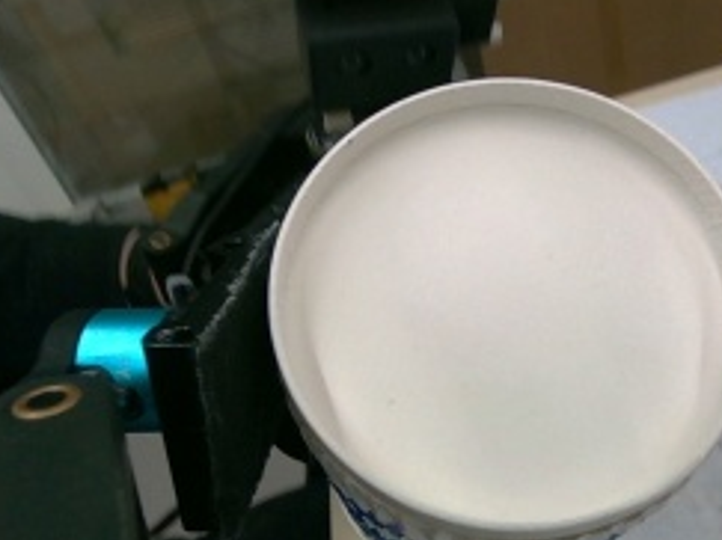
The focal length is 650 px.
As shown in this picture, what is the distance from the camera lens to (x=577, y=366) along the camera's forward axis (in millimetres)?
81

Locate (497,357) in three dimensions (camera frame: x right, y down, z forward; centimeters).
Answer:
(1.8, 1.1, 8.2)

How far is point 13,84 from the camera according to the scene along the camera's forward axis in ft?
7.912

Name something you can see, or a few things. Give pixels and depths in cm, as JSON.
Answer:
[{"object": "cup", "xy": [515, 313], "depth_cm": 8.4}]

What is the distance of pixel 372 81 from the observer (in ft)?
0.634

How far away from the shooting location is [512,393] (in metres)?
0.080

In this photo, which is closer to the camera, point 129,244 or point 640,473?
point 640,473

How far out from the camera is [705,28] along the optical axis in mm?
1750

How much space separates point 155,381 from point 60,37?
2598mm

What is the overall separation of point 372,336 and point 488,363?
0.016 m

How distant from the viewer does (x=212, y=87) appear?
2.515m

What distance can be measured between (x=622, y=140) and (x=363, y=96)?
111mm

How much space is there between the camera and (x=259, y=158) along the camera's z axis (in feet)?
0.677

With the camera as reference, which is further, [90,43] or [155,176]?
[155,176]

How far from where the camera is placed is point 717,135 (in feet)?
1.634

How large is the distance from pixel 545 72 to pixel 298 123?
181.1cm

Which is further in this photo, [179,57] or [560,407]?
[179,57]

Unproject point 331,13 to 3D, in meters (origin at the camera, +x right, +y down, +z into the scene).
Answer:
(-0.008, -0.071, 0.185)
